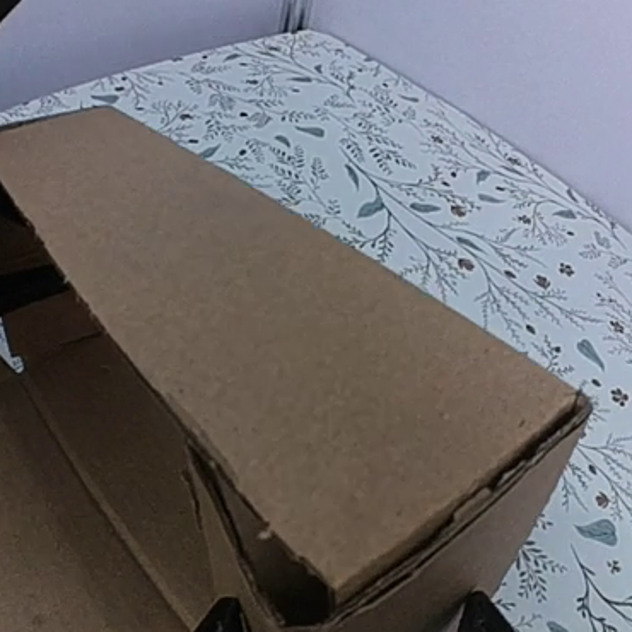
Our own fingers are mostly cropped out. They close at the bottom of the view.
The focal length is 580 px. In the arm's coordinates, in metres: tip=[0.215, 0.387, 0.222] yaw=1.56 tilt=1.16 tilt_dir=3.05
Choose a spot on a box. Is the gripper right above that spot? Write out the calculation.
Box: at (246, 417)
Going straight down, the gripper lands at: (349, 621)
Offset right in the image: about -0.020 m
Offset up in the image: about 0.015 m
Image right, in the arm's axes = (cos(yaw), sin(yaw)) = (cos(1.56), sin(1.56)) = (0.011, 1.000)
Image up, in the arm's axes = (-sin(yaw), cos(yaw)) = (-1.000, 0.011)
Move = offset right * image right + offset up * image up = -0.020 * (0.011, 1.000) + 0.015 * (-1.000, 0.011) = (-0.015, -0.020) m
Target = tip + move = (0.215, 0.387) + (-0.015, -0.020) = (0.200, 0.367) m
Length of the move = sqrt((-0.015)^2 + (-0.020)^2) = 0.025 m
Lined up (within 0.02 m)? 0.025 >= 0.02, so no
